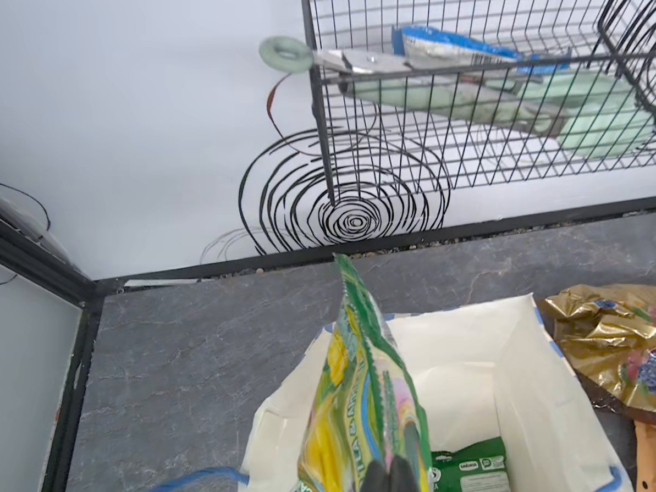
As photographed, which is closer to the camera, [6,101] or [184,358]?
[6,101]

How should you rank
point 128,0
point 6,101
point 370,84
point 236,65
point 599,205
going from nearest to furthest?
point 370,84 < point 128,0 < point 236,65 < point 6,101 < point 599,205

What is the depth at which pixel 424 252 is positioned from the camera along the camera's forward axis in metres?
0.56

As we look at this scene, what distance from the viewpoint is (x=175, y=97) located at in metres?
0.42

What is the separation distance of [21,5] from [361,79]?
1.079ft

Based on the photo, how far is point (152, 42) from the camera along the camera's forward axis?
373mm

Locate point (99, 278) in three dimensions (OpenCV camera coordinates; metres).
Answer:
(-0.358, 0.052, 0.665)

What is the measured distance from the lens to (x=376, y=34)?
0.33 m

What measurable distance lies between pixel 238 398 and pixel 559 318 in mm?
428

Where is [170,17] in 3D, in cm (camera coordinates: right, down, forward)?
(-13.0, -18.3, 35.5)

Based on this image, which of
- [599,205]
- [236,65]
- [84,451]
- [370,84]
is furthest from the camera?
[599,205]

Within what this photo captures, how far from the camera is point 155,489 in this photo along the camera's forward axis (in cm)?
46.4

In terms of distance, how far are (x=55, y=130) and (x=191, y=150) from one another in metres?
0.13

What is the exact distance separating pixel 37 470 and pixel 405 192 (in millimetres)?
596

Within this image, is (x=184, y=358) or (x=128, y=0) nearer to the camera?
(x=128, y=0)

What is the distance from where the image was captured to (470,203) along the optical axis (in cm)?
56.6

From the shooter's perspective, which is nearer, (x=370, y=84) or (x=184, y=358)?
(x=370, y=84)

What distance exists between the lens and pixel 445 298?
0.52 m

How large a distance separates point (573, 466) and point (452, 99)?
0.726 ft

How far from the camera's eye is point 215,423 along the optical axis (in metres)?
0.49

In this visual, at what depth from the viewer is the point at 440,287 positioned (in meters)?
0.53

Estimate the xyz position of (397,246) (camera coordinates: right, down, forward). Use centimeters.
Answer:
(11.8, 0.1, 59.4)

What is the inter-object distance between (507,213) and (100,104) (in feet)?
1.83
